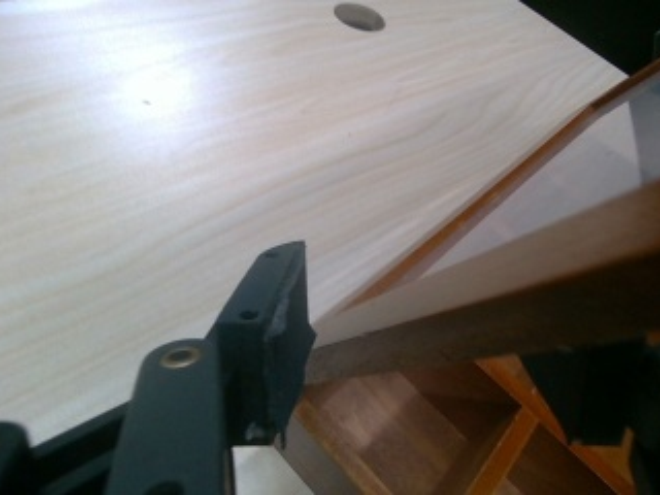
In this image, the surface at [188, 145] is behind the surface at [31, 244] by roughly 57 mm.
In this image, the surface at [549, 42] is behind the surface at [411, 423] by roughly 293 mm.
In this image, the surface at [438, 56] is behind the surface at [232, 207] by roughly 153 mm.
